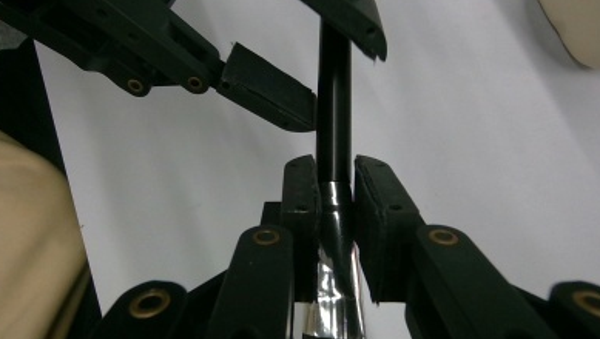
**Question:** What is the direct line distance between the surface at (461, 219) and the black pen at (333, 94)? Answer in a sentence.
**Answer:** My estimate is 134 millimeters.

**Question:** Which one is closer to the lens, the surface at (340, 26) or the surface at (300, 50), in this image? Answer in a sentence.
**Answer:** The surface at (340, 26) is nearer.

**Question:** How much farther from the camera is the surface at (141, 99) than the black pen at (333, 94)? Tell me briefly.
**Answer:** 123 millimeters behind.

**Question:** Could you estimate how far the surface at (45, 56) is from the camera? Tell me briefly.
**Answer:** About 225 millimeters.

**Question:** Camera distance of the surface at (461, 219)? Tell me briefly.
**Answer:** Roughly 187 millimeters from the viewpoint.

